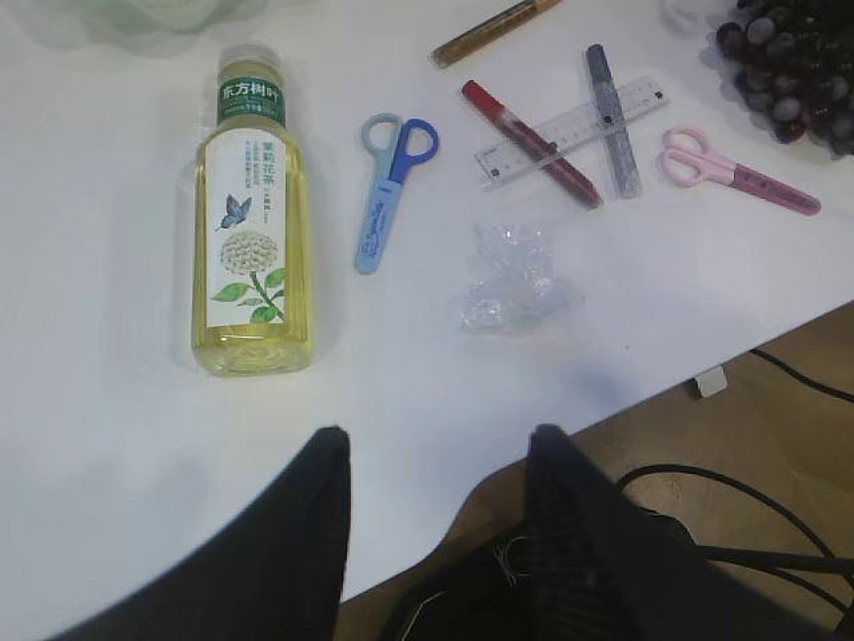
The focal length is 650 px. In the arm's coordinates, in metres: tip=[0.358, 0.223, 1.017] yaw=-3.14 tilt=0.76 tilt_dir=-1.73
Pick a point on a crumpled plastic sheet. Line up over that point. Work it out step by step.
Crumpled plastic sheet: pixel (514, 281)
Spot straight below the gripper: (357, 534)
Error right in the picture ≈ 0.093 m
Error up in the picture ≈ 0.157 m
Picture right, in the arm's axes = (cos(yaw), sin(yaw)) = (cos(-3.14), sin(-3.14)) = (-1.000, -0.002)
Picture up, in the arm's axes = (-sin(yaw), cos(yaw)) = (0.002, -1.000)
Move = error right · picture right + error up · picture up = 0.093 · (-1.000, -0.002) + 0.157 · (0.002, -1.000) = (-0.093, -0.157) m
New position = tip + move = (0.358, 0.223) + (-0.093, -0.157) = (0.265, 0.066) m
Distance to move = √((-0.093)² + (-0.157)²) = 0.182 m
Lined up already (within 0.02 m)? 0.182 ≥ 0.02, so no
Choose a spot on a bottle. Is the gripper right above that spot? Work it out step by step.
Bottle: pixel (254, 227)
Spot straight below the gripper: (357, 534)
Error right in the picture ≈ -0.066 m
Error up in the picture ≈ 0.149 m
Picture right, in the arm's axes = (cos(yaw), sin(yaw)) = (cos(-3.14), sin(-3.14)) = (-1.000, -0.002)
Picture up, in the arm's axes = (-sin(yaw), cos(yaw)) = (0.002, -1.000)
Move = error right · picture right + error up · picture up = -0.066 · (-1.000, -0.002) + 0.149 · (0.002, -1.000) = (0.066, -0.149) m
New position = tip + move = (0.358, 0.223) + (0.066, -0.149) = (0.424, 0.074) m
Distance to move = √(0.066² + (-0.149)²) = 0.163 m
Lined up (within 0.02 m)? 0.163 ≥ 0.02, so no
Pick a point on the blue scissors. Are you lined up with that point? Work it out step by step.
Blue scissors: pixel (387, 187)
Spot straight below the gripper: (357, 534)
Error right in the picture ≈ 0.008 m
Error up in the picture ≈ 0.216 m
Picture right, in the arm's axes = (cos(yaw), sin(yaw)) = (cos(-3.14), sin(-3.14)) = (-1.000, -0.002)
Picture up, in the arm's axes = (-sin(yaw), cos(yaw)) = (0.002, -1.000)
Move = error right · picture right + error up · picture up = 0.008 · (-1.000, -0.002) + 0.216 · (0.002, -1.000) = (-0.008, -0.216) m
New position = tip + move = (0.358, 0.223) + (-0.008, -0.216) = (0.350, 0.007) m
Distance to move = √((-0.008)² + (-0.216)²) = 0.216 m
Lined up (within 0.02 m)? 0.216 ≥ 0.02, so no
